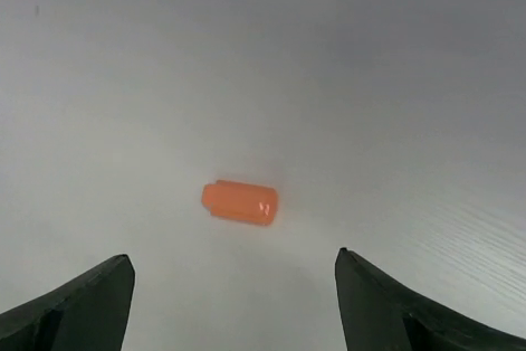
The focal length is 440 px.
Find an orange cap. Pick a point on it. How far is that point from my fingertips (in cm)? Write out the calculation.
Where the fingertips would meet: pixel (233, 262), depth: about 14.9 cm
Orange cap: pixel (236, 201), depth: about 26.1 cm
Forward = object depth - fingertip depth = 26.1 - 14.9 = 11.2 cm
Right of the fingertips: about -0.2 cm
Down from the fingertips: about -2.1 cm
Straight-line distance = sqrt(forward^2 + right^2 + down^2) = sqrt(11.2^2 + (-0.2)^2 + (-2.1)^2) = 11.4 cm
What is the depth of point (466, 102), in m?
0.245
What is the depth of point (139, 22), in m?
0.316
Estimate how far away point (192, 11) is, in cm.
30.4
